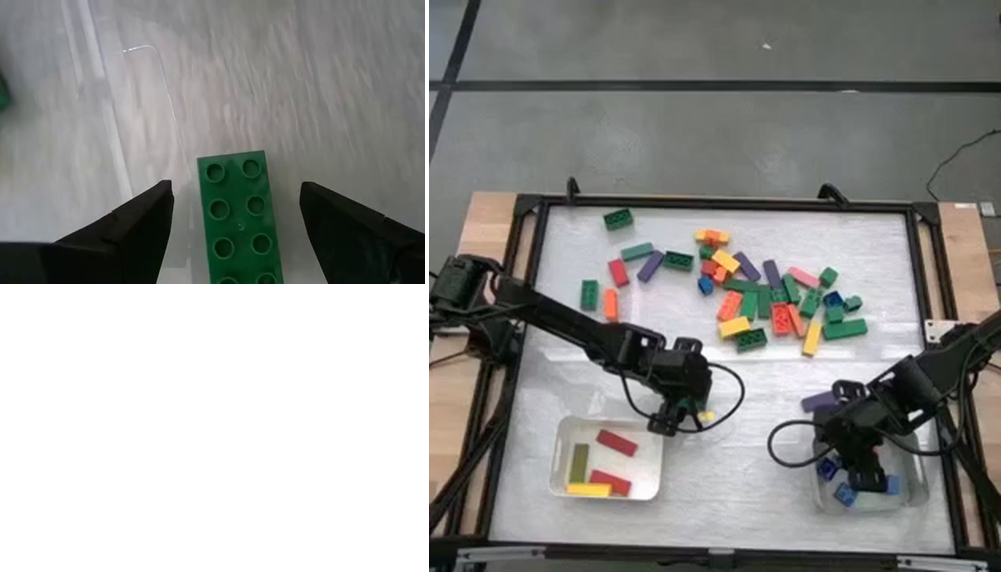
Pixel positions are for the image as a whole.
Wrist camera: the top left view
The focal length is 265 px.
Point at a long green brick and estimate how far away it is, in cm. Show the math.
Location: (237, 224)
Edge pixels: (204, 229), (275, 221)
Size in pixels = √((275 - 204)² + (229 - 221)²) = 71 px
Real size ≈ 3.1 cm
Depth = focal length × real size / size in pixels = 265 × 3.1 / 71 = 11.6 cm
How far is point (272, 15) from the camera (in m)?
0.154
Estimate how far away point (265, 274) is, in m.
0.110
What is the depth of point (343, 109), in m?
0.143
